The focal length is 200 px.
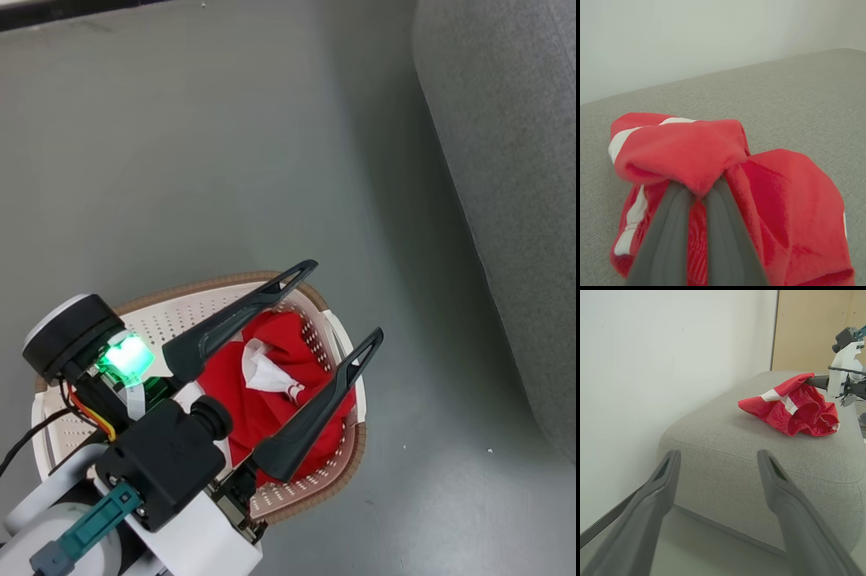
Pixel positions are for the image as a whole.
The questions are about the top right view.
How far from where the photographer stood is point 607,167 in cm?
21.1

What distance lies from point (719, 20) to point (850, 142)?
0.53m

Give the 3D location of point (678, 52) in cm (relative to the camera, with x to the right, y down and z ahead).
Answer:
(-13.9, -27.9, 60.7)

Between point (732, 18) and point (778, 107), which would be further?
point (732, 18)

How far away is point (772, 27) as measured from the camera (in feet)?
2.47

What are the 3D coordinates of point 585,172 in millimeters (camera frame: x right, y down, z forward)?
(-159, 33, 203)

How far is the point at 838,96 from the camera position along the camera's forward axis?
38.3cm

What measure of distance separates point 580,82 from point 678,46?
0.30 m

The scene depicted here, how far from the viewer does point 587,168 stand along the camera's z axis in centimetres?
20.7

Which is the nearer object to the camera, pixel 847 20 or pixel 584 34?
pixel 584 34

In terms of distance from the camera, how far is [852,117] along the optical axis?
13.31 inches

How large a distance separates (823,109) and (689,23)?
0.45 m

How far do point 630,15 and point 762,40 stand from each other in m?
0.47

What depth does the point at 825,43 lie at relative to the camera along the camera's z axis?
0.97 meters

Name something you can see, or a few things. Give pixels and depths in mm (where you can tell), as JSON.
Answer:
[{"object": "soft red striped garment", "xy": [679, 147]}, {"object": "grey fabric sofa", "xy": [831, 99], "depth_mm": 372}]

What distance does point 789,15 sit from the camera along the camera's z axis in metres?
0.76

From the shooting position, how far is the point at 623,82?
1.849 feet
